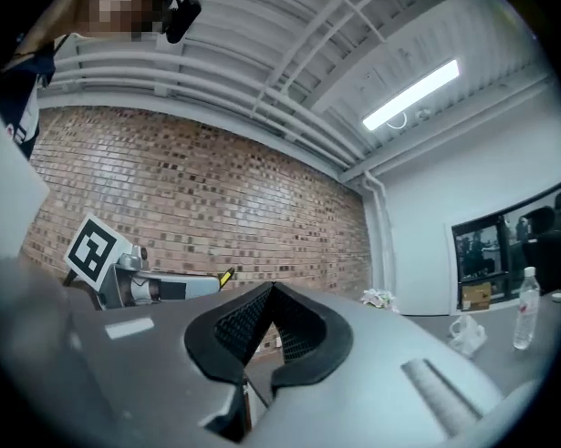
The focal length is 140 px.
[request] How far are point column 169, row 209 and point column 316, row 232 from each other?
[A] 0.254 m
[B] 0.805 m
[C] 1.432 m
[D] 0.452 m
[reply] C
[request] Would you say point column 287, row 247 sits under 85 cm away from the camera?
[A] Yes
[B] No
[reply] B
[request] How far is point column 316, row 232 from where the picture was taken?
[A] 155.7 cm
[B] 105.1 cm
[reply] A
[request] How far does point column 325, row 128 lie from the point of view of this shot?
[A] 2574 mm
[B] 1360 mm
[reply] B
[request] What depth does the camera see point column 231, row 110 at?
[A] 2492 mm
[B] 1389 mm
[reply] B
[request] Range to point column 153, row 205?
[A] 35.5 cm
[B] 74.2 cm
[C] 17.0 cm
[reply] B
